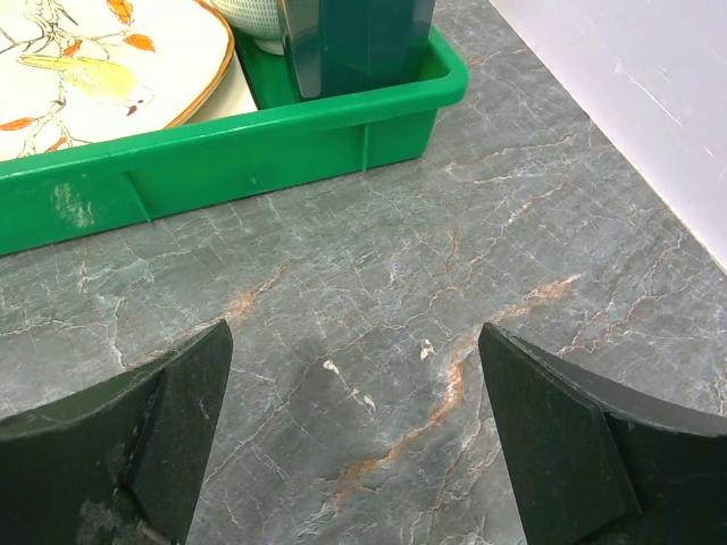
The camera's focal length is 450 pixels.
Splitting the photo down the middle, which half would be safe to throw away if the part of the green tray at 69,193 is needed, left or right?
right
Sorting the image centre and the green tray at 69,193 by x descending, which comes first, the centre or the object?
the centre
